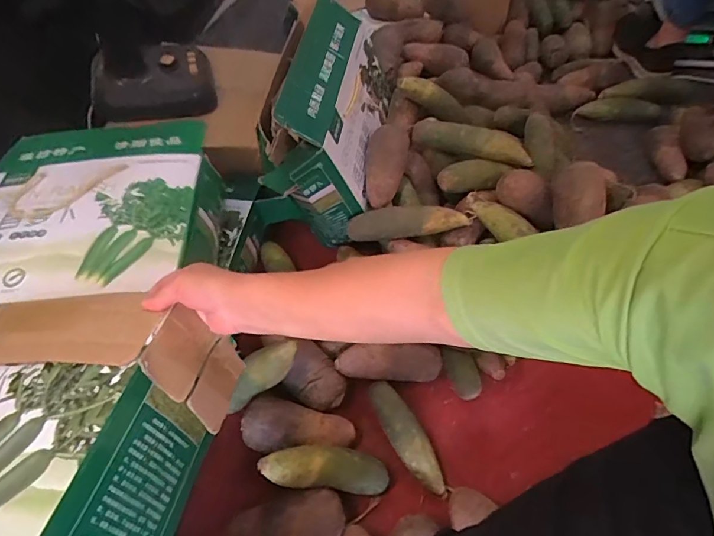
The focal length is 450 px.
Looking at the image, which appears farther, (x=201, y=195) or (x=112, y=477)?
(x=201, y=195)

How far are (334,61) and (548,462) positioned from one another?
2.471 ft

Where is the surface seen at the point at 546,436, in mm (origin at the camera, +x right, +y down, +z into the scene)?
(300, 266, 719)

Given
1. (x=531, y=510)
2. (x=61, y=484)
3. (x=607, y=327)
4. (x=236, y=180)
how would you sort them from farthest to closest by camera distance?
(x=236, y=180) > (x=531, y=510) > (x=61, y=484) > (x=607, y=327)

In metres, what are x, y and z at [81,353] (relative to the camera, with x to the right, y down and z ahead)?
(-0.261, 0.081, 0.431)

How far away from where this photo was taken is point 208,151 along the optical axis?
0.898 metres

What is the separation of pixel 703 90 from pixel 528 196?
896mm

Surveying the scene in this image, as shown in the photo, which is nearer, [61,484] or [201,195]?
[61,484]

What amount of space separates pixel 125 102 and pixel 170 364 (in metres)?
0.735

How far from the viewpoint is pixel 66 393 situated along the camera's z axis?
1.323 feet

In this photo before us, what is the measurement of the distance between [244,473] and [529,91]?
986mm

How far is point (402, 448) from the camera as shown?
68.1 centimetres

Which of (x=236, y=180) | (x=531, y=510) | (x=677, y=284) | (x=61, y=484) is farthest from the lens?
(x=236, y=180)

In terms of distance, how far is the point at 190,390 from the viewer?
1.502 feet

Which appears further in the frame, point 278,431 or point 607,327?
point 278,431

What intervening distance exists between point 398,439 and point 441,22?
1.078 m

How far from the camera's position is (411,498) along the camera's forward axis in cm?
68.9

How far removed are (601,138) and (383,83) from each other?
1.833ft

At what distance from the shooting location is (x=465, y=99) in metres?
1.020

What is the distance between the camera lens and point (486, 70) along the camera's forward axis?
1209 mm

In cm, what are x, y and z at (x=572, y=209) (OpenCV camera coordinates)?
(35.4, -9.6, 74.7)

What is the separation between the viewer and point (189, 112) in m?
0.979

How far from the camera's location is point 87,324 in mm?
458
